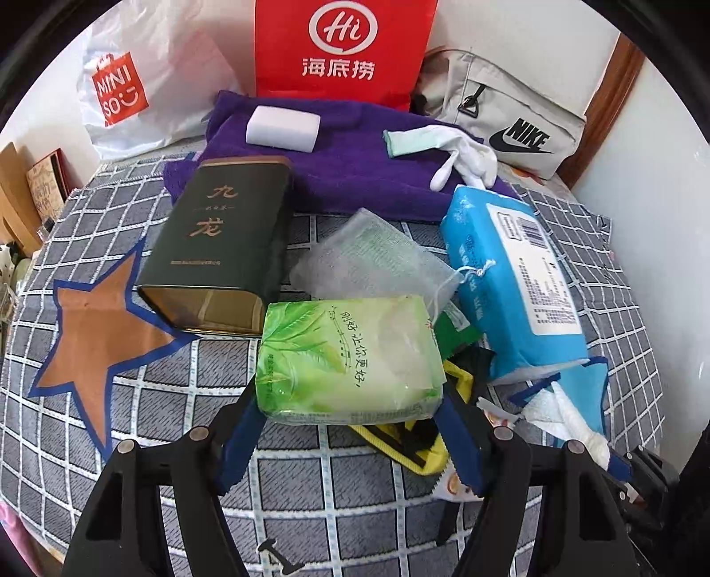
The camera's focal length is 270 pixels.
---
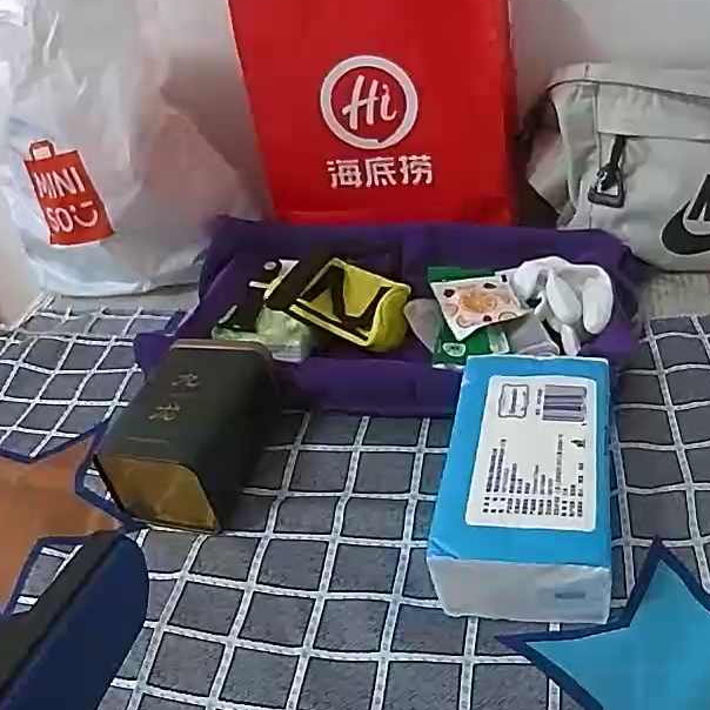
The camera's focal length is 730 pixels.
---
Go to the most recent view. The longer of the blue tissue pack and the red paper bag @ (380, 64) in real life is the red paper bag.
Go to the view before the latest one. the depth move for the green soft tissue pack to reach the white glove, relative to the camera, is farther
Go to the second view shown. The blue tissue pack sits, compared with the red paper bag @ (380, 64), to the right in the photo.
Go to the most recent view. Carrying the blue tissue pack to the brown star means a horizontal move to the left in the frame.
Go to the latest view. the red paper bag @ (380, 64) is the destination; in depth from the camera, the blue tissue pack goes farther
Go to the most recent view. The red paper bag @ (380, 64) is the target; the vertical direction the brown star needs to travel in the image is up.
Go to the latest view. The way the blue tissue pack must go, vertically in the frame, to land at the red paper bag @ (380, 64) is up.
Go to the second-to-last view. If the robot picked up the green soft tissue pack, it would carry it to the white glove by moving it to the right in the frame.
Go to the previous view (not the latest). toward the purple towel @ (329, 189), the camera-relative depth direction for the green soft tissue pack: farther
